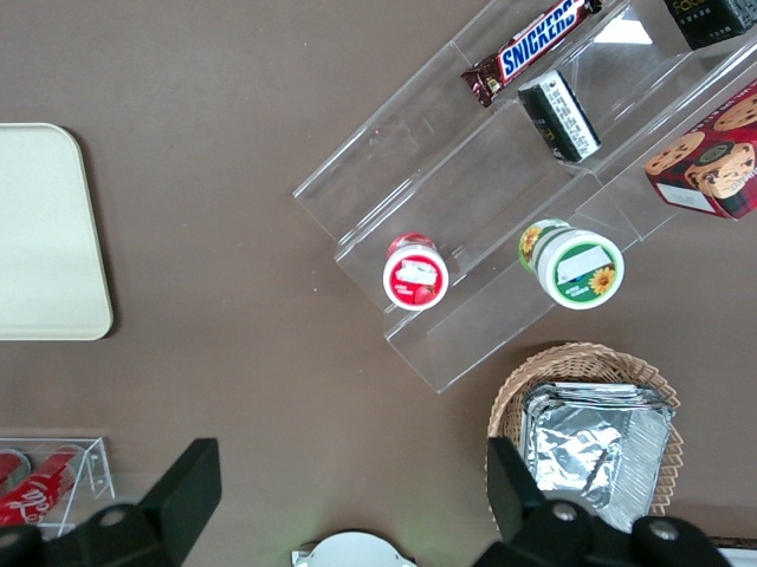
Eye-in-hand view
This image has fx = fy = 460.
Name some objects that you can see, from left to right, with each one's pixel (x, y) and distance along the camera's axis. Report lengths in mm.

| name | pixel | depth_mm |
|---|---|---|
| red soda can | [27, 503] | 552 |
| white plastic tray | [53, 282] | 574 |
| clear plastic bin | [94, 484] | 655 |
| clear plastic bin | [452, 169] | 522 |
| chocolate bar | [486, 79] | 459 |
| chocolate bar | [549, 102] | 369 |
| wicker basket | [581, 362] | 551 |
| silver foil package | [600, 448] | 543 |
| red cookie box | [710, 169] | 300 |

